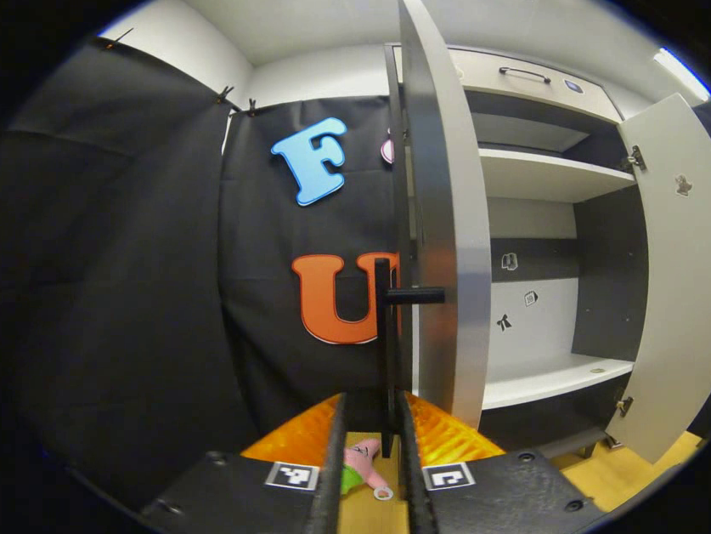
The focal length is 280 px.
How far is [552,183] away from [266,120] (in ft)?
2.977

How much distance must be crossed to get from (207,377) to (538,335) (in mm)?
905

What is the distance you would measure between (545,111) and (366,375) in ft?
2.843

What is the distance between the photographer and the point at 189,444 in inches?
19.19

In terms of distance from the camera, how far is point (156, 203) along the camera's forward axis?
0.551m

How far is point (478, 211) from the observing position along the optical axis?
109 millimetres

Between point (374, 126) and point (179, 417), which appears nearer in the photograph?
point (179, 417)

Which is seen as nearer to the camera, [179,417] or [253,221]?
[179,417]

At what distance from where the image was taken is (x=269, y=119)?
0.807 meters

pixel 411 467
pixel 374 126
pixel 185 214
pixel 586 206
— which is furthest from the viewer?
pixel 374 126

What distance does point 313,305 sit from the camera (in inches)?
29.19

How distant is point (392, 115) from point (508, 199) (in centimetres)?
40.5

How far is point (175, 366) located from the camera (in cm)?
54.4

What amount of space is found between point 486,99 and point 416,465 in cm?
55.7

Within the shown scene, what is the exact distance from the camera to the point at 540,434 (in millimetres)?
410

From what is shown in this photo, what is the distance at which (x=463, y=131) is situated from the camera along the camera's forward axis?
0.109 m

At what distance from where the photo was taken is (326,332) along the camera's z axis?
73.7 centimetres

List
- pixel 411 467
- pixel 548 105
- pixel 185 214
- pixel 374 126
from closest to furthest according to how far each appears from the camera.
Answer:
pixel 411 467, pixel 548 105, pixel 185 214, pixel 374 126

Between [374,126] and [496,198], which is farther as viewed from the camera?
[374,126]

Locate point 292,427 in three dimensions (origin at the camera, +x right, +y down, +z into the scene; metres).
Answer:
(-0.031, 0.082, 0.102)

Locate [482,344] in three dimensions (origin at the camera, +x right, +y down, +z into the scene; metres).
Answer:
(0.055, 0.039, 0.106)

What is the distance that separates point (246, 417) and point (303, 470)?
34.12 inches

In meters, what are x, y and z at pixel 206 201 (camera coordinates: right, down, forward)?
(-0.447, -0.225, 0.708)
